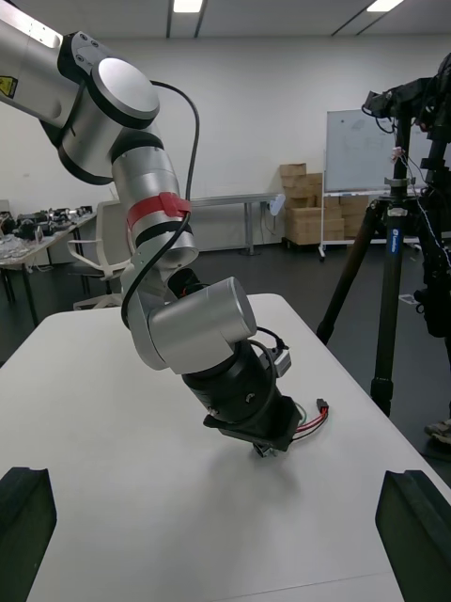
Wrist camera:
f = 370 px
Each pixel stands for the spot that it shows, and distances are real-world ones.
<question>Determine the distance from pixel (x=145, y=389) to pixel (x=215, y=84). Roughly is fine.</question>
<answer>4.9m.</answer>
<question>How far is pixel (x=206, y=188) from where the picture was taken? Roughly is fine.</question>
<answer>5.0m.</answer>
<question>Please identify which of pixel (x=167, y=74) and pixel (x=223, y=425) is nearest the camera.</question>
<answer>Pixel (x=223, y=425).</answer>
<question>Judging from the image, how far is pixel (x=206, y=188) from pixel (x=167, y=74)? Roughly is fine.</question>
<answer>1.5m.</answer>
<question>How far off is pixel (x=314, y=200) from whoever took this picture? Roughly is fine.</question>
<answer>4.9m.</answer>
